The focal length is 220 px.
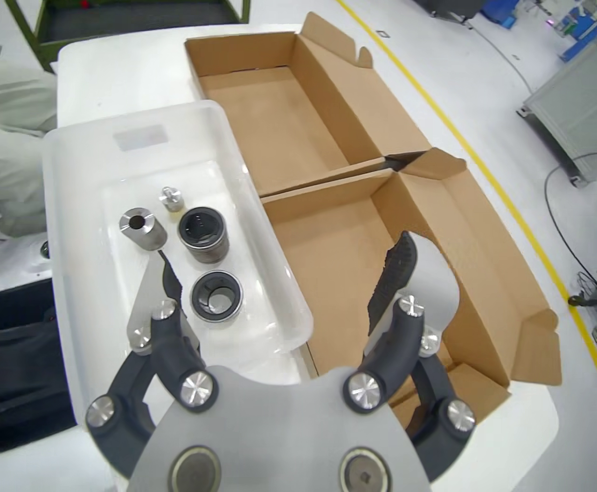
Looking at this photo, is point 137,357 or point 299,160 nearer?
point 137,357

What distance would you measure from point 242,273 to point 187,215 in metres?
0.10

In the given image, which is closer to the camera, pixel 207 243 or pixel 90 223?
pixel 207 243

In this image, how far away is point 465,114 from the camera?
5.638ft

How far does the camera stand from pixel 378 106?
0.45 m

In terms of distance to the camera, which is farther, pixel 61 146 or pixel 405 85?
pixel 405 85

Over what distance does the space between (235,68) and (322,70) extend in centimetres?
17.6

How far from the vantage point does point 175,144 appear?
30.6 centimetres

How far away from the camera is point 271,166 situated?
37.0cm

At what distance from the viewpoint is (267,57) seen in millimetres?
436

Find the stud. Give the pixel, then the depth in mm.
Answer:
(171, 198), 273 mm

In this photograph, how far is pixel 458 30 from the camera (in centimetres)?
252.2

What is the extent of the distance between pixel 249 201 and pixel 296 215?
0.10 m

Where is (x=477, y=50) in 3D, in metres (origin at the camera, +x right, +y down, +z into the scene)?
(2.200, -2.224, 2.413)

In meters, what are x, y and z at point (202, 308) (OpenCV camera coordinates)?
(-0.094, 0.074, 0.229)

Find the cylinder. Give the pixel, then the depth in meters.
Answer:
(142, 227), 0.254 meters

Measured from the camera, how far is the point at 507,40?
9.889 feet

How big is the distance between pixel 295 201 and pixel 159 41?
47.4cm

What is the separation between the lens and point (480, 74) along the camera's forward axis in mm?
2129
